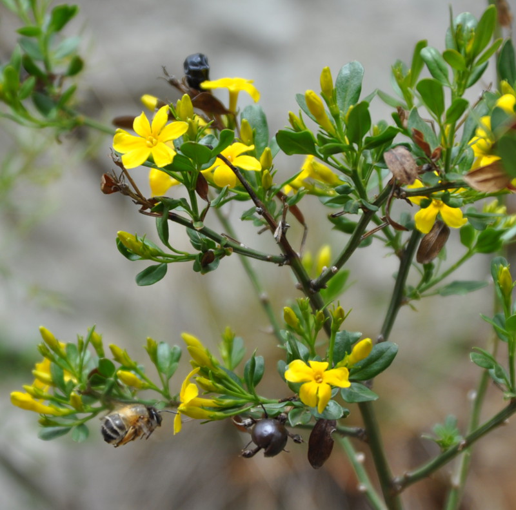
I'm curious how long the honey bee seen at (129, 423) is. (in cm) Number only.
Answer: 1.4
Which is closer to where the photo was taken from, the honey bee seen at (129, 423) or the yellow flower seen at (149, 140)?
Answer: yellow flower
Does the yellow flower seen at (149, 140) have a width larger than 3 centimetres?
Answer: no
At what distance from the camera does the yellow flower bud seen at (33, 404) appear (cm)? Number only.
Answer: 19.5
